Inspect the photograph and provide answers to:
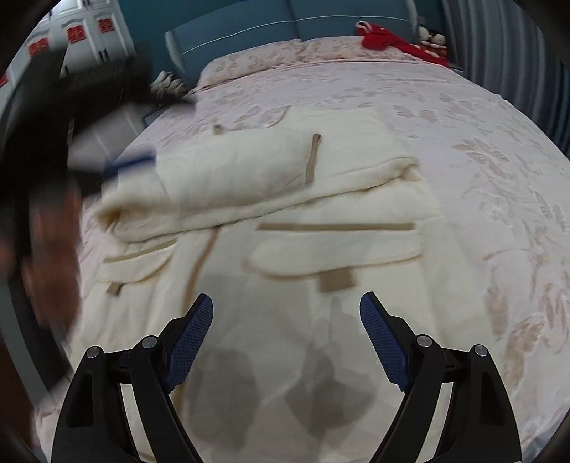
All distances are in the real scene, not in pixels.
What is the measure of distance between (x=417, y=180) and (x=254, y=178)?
0.20 metres

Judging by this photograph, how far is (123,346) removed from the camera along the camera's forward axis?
16.5 centimetres

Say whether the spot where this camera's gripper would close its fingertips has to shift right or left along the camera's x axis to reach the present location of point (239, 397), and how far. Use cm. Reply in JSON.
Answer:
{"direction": "left", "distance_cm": 3.5}

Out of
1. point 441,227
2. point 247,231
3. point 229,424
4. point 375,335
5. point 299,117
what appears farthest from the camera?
point 299,117

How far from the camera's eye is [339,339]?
0.14 metres

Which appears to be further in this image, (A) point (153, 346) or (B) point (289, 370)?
(B) point (289, 370)

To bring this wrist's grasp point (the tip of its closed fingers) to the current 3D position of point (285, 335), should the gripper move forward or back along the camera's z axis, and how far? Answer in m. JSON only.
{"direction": "forward", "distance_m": 0.021}

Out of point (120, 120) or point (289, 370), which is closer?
point (289, 370)

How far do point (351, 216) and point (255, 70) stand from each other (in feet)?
4.20

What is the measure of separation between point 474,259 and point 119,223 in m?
0.48

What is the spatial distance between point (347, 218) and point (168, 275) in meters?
0.20

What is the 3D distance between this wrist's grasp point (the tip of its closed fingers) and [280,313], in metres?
0.04

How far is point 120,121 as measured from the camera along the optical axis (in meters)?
1.19

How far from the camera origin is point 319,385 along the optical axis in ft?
0.40

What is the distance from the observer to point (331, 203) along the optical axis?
0.23 meters

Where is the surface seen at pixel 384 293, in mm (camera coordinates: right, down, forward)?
(73, 41, 150)

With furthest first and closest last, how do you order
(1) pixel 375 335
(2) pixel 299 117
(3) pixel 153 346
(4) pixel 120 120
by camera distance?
(4) pixel 120 120
(2) pixel 299 117
(1) pixel 375 335
(3) pixel 153 346

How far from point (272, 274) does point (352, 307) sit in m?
0.07

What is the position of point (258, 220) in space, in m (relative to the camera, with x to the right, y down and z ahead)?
(-0.030, -0.020, 0.238)

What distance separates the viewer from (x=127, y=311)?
0.19 metres

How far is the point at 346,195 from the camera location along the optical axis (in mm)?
227

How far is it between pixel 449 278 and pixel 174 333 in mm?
191

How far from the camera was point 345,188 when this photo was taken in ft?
0.77

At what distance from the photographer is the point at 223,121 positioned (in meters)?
0.54

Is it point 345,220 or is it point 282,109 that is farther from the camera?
point 282,109

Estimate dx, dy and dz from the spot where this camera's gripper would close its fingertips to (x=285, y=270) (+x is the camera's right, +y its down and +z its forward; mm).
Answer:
(-2, -11, 55)

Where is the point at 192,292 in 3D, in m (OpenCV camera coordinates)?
(-0.090, 0.052, 0.195)
